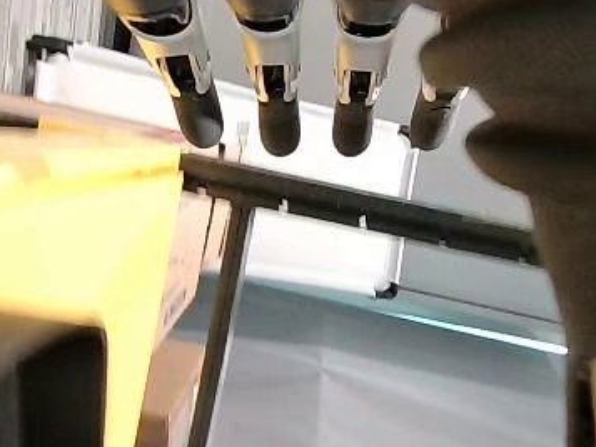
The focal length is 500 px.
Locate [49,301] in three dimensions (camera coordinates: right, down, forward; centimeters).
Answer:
(-8.2, 2.6, 17.5)

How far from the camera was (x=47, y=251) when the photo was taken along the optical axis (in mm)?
171

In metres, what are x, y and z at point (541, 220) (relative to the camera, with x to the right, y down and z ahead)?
(0.030, 0.000, 0.061)

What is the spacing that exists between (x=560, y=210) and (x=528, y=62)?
1.7cm

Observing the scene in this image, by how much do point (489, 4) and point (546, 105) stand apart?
1.3 centimetres

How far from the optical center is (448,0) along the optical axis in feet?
0.194

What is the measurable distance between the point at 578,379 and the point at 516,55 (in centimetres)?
4.4

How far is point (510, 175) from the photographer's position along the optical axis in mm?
60

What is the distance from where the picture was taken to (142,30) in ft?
0.393

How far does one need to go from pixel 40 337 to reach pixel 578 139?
15.9 centimetres

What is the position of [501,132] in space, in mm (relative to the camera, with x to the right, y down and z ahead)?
(25, -11, 60)

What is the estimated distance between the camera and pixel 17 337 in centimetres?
14.5

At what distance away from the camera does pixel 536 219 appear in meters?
0.062

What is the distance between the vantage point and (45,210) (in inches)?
6.30

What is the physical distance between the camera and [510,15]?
0.168 ft

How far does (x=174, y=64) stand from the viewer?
13.5 centimetres

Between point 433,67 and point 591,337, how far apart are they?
0.041 metres
